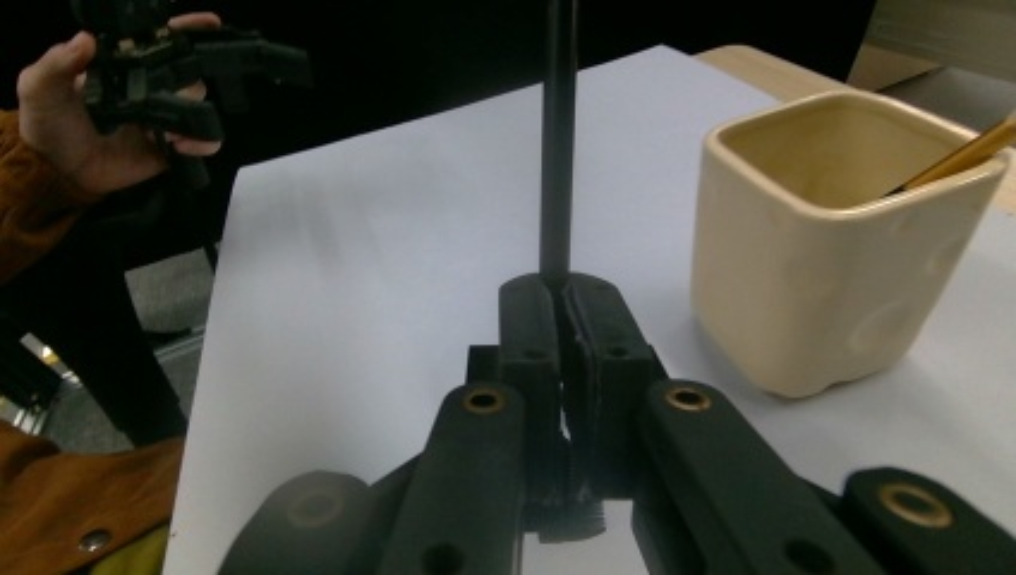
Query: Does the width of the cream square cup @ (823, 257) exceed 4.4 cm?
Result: Yes
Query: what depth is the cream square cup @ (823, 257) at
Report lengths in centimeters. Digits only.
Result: 18.2
